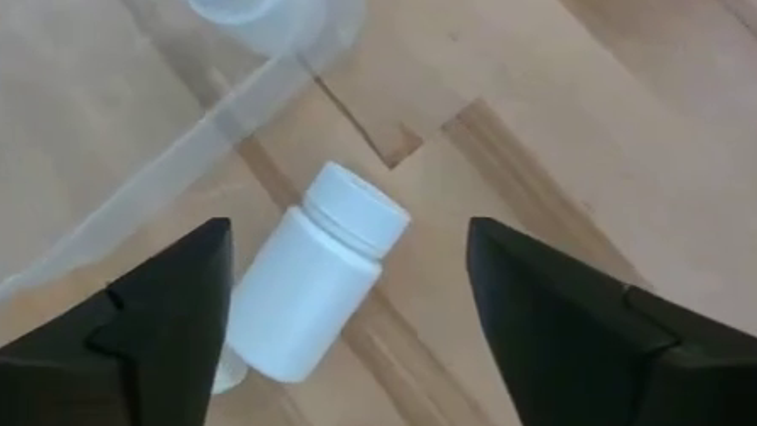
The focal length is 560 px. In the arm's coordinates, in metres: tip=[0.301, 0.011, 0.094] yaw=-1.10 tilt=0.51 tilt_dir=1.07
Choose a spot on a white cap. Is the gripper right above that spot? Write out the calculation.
White cap: pixel (350, 207)
Going straight down, the gripper lands at: (422, 217)
Gap right in the image ≈ -0.020 m
Gap up in the image ≈ 0.006 m
Image right, in the arm's axes = (cos(yaw), sin(yaw)) = (cos(-1.10), sin(-1.10)) = (0.454, -0.891)
Image up, in the arm's axes = (-sin(yaw), cos(yaw)) = (0.891, 0.454)
Move = gap right × image right + gap up × image up = -0.020 × (0.454, -0.891) + 0.006 × (0.891, 0.454) = (-0.004, 0.021) m
Goal = tip + move = (0.301, 0.011) + (-0.004, 0.021) = (0.297, 0.032) m
Length of the move = √((-0.004)² + 0.021²) = 0.021 m
Lined up (within 0.02 m)? 0.021 ≥ 0.02, so no
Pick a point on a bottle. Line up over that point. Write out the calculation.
Bottle: pixel (304, 285)
Going straight down, the gripper lands at: (422, 217)
Gap right in the image ≈ -0.034 m
Gap up in the image ≈ -0.021 m
Image right, in the arm's axes = (cos(yaw), sin(yaw)) = (cos(-1.10), sin(-1.10)) = (0.454, -0.891)
Image up, in the arm's axes = (-sin(yaw), cos(yaw)) = (0.891, 0.454)
Move = gap right × image right + gap up × image up = -0.034 × (0.454, -0.891) + (-0.021) × (0.891, 0.454) = (-0.034, 0.021) m
Goal = tip + move = (0.301, 0.011) + (-0.034, 0.021) = (0.267, 0.032) m
Length of the move = √((-0.034)² + 0.021²) = 0.040 m
Lined up before the move (within 0.02 m)? 0.040 ≥ 0.02, so no
